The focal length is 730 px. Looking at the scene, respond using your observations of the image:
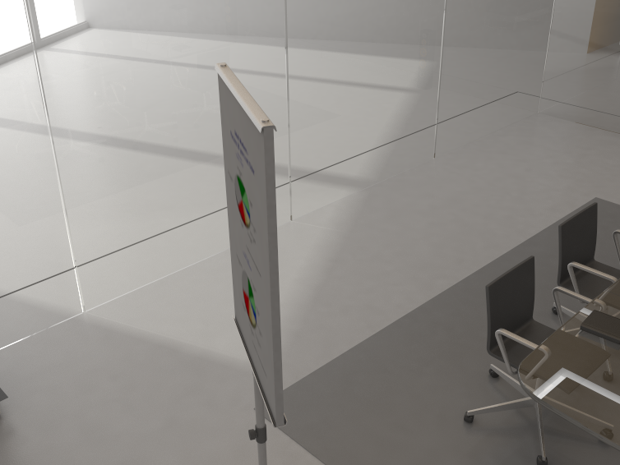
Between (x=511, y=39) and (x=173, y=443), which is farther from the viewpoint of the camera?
(x=511, y=39)

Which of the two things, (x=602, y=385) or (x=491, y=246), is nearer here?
(x=602, y=385)

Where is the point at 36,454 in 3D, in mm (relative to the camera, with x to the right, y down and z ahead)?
(-1408, 1145, 3718)

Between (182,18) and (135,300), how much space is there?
6.24 feet

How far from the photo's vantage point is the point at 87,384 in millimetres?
4206

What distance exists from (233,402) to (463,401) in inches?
50.0

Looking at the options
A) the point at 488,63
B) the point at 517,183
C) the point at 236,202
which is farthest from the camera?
the point at 488,63

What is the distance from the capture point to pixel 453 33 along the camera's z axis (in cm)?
664

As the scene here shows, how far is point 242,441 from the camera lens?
380 centimetres

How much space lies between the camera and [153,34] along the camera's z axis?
4.50 m

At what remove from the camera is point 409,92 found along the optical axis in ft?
21.3

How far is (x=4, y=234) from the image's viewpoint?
14.0 ft

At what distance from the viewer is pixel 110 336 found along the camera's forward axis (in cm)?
461

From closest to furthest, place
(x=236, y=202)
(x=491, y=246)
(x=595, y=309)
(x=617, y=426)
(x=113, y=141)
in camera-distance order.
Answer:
(x=236, y=202) < (x=617, y=426) < (x=595, y=309) < (x=113, y=141) < (x=491, y=246)

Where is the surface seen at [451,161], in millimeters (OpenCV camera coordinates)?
(1352, -683, 7042)

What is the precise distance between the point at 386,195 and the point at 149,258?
228 cm

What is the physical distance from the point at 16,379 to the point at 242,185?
261 centimetres

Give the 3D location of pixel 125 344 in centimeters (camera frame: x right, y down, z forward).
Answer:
(-116, 70, 453)

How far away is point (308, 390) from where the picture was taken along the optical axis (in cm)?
414

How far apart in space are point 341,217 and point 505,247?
1.33 m

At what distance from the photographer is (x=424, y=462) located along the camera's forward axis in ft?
12.0

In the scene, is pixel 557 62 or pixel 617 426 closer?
pixel 617 426

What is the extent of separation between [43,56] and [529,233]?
3770mm
